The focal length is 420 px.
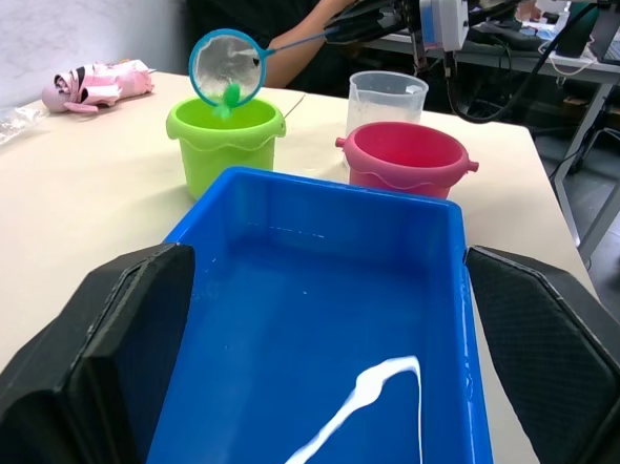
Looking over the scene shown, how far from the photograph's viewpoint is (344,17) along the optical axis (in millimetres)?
425

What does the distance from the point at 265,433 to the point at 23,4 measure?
0.751m

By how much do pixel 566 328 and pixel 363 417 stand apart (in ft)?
0.657

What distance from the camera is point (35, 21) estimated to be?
0.668 m

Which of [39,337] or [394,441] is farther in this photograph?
[394,441]

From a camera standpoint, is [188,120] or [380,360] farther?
[188,120]

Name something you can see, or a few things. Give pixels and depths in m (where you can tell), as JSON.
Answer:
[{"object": "tub", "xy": [331, 298]}, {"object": "green bucket", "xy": [224, 141], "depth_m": 0.367}]

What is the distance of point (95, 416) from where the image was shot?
0.059 meters

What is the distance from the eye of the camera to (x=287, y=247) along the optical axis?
1.220 ft

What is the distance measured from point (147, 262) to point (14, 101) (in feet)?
2.523

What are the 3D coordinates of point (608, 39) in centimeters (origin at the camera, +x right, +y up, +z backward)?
(77.7, 50.2, -105.3)

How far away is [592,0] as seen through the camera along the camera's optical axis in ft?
1.150

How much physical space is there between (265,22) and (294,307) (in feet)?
2.624

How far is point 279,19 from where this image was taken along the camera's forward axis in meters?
0.936

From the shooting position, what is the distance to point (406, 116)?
469 millimetres

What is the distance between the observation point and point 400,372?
26.6cm

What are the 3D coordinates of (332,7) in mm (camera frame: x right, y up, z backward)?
(44, 445, -817)
